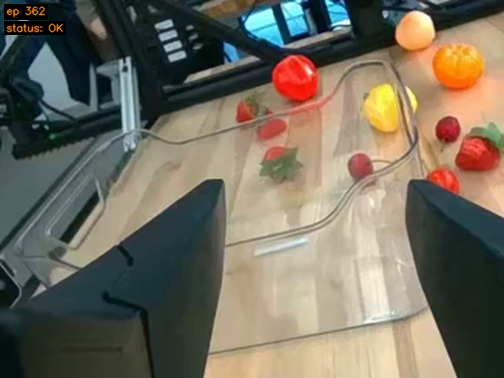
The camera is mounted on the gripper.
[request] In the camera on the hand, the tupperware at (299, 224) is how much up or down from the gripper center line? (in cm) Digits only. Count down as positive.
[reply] 17.3
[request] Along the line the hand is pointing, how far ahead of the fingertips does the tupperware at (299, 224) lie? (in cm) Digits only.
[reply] 25.9
